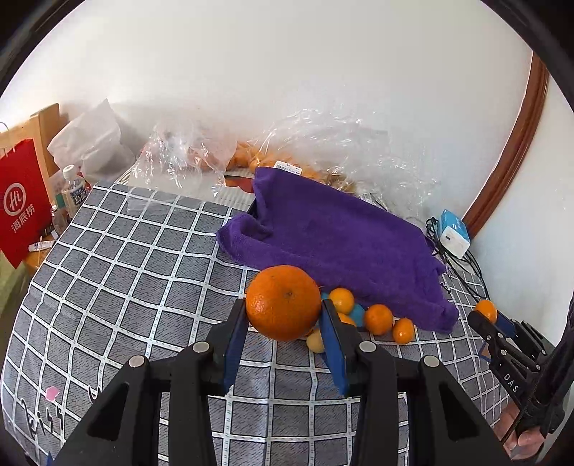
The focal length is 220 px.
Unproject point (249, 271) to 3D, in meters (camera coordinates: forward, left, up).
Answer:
(0.268, 0.041, -0.028)

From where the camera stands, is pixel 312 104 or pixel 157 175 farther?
pixel 312 104

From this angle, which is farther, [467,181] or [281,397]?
[467,181]

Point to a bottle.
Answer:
[74, 190]

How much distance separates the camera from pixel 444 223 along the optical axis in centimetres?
48.0

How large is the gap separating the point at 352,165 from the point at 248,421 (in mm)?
491

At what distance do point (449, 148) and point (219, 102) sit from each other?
0.604 m

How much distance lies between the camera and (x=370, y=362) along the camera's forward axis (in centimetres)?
6.8

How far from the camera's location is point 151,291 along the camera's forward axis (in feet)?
0.690

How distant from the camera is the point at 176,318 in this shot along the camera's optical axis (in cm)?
19.7

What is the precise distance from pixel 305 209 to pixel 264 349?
25.3cm

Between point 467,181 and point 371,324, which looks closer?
point 371,324

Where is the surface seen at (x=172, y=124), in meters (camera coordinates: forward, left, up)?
(0.341, 0.217, 0.242)

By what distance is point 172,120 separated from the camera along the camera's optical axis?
0.349 meters

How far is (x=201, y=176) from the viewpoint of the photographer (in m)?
0.331

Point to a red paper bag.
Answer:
(22,204)

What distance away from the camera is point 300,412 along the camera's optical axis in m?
0.165

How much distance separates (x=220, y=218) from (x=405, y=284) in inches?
12.10

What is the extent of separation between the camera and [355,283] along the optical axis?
25.7cm
